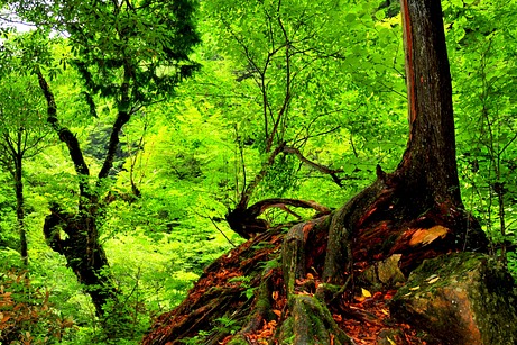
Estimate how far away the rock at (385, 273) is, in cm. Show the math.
Endpoints: (358, 279), (400, 260)
Physical size ~ 32.2 cm
Size in pixels = sqrt((400 - 358)**2 + (279 - 260)**2) = 46 px
Focal length ~ 410 px
Distance from the camera = focal length * physical size / size in pixels = 410 * 32.2 / 46 = 287.0 cm
